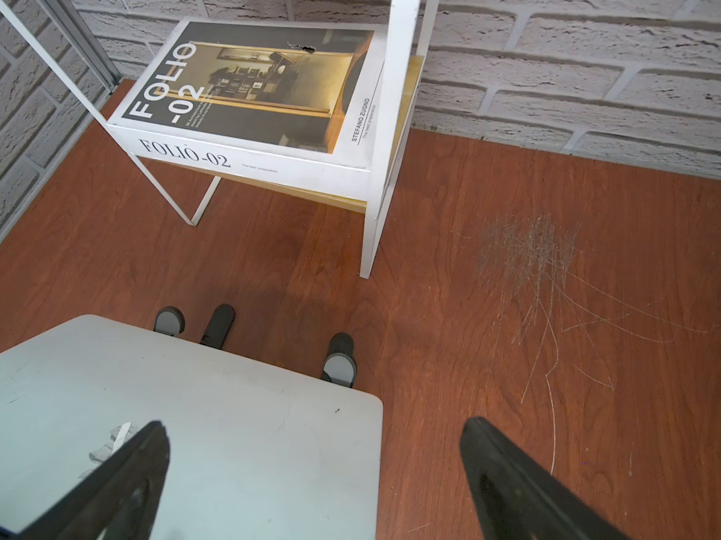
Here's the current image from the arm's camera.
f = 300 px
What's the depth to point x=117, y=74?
0.602 m
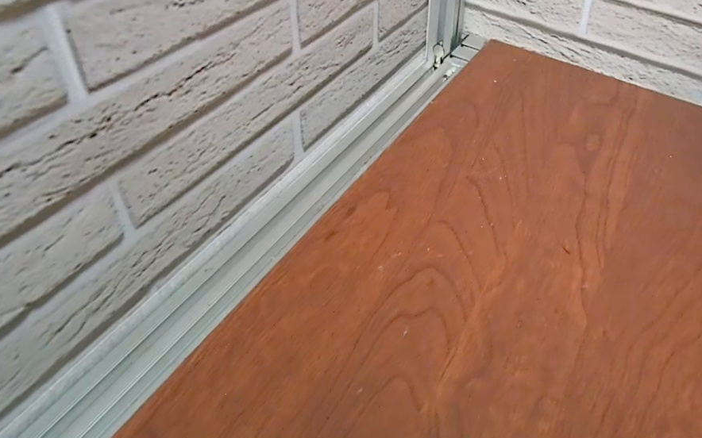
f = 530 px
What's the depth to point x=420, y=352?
0.307 m
